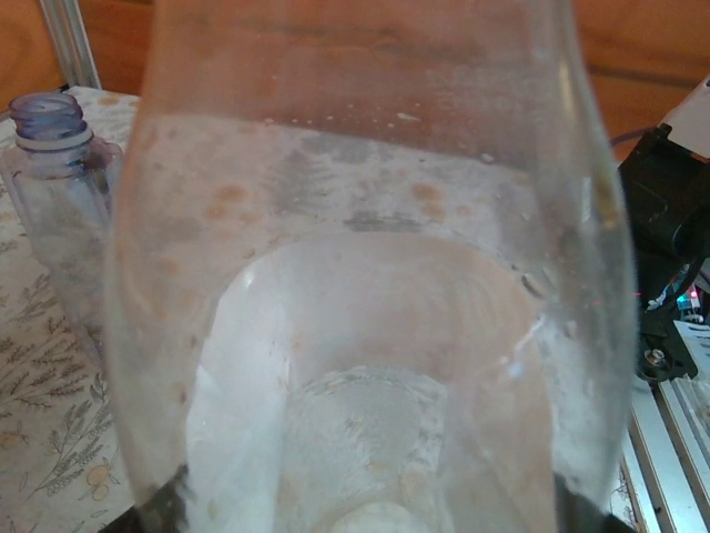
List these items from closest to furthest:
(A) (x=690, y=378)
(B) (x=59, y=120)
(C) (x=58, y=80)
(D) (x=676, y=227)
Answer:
(B) (x=59, y=120) → (D) (x=676, y=227) → (A) (x=690, y=378) → (C) (x=58, y=80)

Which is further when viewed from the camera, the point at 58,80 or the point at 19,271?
the point at 58,80

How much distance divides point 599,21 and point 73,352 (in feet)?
2.240

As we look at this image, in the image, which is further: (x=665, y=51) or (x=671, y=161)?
(x=665, y=51)

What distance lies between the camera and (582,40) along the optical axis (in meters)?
0.565

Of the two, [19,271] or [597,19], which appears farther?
[597,19]

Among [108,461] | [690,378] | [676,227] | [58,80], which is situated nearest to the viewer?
[108,461]

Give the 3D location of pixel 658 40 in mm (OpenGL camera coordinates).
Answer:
(390, 290, -552)

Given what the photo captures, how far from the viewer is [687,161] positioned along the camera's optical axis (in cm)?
31.1

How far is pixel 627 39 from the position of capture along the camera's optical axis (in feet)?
1.828

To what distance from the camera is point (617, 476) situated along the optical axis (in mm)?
284

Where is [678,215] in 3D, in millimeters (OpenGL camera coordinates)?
(239, 37, -317)

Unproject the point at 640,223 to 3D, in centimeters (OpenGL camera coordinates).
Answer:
(22.7, 3.4, -34.1)

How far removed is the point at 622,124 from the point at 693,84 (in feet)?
0.294

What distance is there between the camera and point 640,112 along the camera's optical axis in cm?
61.0

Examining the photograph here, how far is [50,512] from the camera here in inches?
9.23

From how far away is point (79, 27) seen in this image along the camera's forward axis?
0.653 metres

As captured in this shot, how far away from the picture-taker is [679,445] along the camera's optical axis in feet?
0.994

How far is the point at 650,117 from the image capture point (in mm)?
610

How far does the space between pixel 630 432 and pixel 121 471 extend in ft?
1.121

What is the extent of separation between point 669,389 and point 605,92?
442 mm

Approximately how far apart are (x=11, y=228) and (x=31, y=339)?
0.152 metres

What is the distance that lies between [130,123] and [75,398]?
1.423 ft
